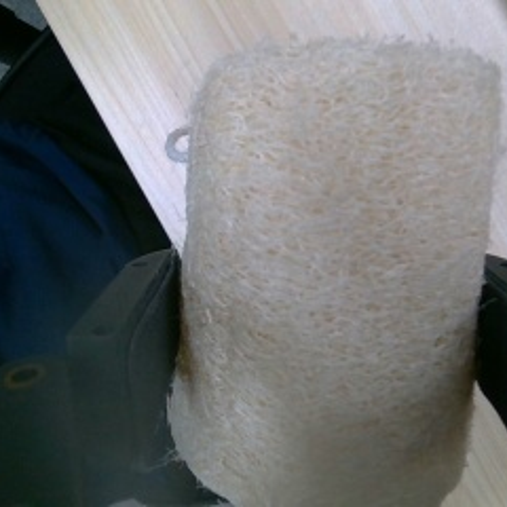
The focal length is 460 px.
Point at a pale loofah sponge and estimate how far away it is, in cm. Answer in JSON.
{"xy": [343, 129], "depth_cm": 6.6}
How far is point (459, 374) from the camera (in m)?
0.080
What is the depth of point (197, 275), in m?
0.080
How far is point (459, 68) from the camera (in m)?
0.066
